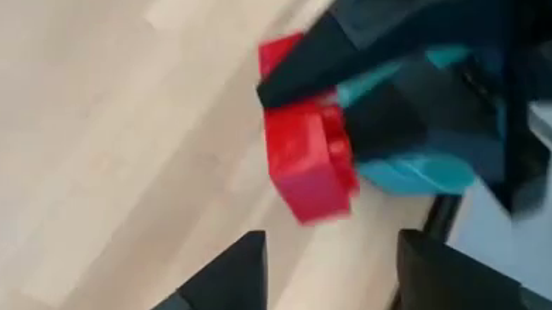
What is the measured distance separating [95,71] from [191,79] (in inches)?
3.13

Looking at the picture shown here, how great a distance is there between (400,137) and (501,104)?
0.146 feet

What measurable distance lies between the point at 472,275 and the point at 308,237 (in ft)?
1.101

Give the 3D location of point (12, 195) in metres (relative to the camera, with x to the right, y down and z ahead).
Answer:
(-0.192, 0.030, 0.336)

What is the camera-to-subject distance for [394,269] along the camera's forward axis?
1.415ft

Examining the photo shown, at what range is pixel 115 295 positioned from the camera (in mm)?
339

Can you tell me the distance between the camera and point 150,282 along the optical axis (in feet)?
1.150

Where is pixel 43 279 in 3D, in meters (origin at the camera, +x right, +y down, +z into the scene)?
(-0.166, 0.090, 0.326)

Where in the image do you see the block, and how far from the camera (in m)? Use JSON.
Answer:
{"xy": [307, 161], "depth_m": 0.139}

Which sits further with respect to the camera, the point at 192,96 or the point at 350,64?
the point at 192,96

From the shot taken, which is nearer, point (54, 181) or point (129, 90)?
point (54, 181)

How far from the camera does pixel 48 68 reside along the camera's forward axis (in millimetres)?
374

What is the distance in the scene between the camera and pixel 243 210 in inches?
15.59

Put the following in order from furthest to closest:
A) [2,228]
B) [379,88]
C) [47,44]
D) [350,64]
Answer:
[47,44]
[2,228]
[379,88]
[350,64]

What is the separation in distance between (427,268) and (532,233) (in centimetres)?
175.9

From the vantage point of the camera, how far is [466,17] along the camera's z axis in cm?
14.1

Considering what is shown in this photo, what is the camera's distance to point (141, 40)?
41.1cm

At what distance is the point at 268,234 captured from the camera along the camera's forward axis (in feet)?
1.304
